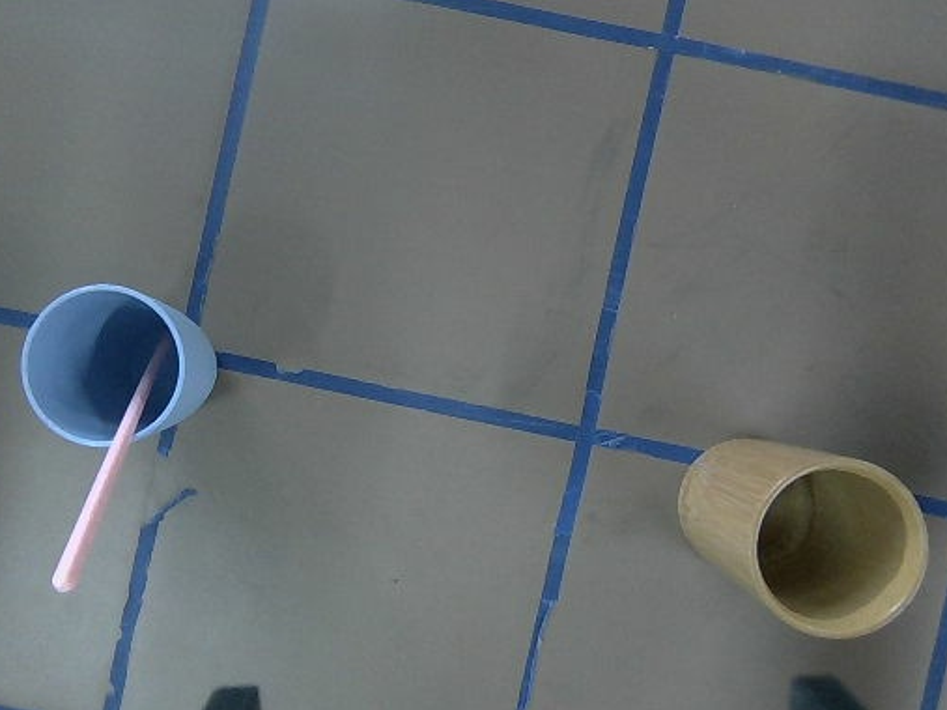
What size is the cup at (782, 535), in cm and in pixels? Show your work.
True size ≈ 13.6 cm
Edge pixels: (680, 514), (925, 566)
Size in the image = sqrt((925 - 680)^2 + (566 - 514)^2) = 250 px
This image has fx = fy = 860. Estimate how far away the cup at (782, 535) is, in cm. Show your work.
Distance from the camera = focal length * true size / size in the image = 860 * 13.6 / 250 = 46.8 cm
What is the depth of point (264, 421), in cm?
52.1
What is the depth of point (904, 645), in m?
0.522
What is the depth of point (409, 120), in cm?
51.6
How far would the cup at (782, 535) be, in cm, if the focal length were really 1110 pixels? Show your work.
Distance from the camera = focal length * true size / size in the image = 1110 * 13.6 / 250 = 60.4 cm
